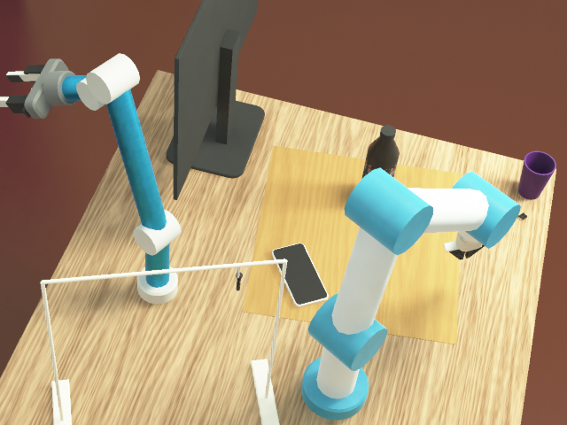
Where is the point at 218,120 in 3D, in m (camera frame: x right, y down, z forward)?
(-0.136, -0.192, 2.292)

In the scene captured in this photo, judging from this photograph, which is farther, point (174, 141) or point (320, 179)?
point (320, 179)

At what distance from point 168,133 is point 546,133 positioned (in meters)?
1.83

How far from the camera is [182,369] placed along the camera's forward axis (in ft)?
6.53

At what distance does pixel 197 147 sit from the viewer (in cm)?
216.2

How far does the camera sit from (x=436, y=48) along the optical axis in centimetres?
401.6

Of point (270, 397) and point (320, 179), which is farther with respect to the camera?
point (320, 179)

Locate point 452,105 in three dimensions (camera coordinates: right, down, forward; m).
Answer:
(0.589, -0.373, 3.828)

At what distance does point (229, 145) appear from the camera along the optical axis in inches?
92.10

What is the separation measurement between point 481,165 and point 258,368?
2.382 feet

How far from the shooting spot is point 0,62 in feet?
12.39

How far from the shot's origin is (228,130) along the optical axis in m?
2.31

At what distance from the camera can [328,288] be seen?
6.995ft

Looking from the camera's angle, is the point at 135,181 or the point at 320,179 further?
the point at 320,179

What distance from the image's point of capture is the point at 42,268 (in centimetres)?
323.8

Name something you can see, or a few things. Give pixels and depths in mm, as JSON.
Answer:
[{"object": "phone", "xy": [300, 275], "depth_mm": 2135}, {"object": "cup", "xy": [535, 173], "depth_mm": 2252}]

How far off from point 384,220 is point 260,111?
34.66 inches

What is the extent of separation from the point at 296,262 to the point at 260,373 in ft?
0.88
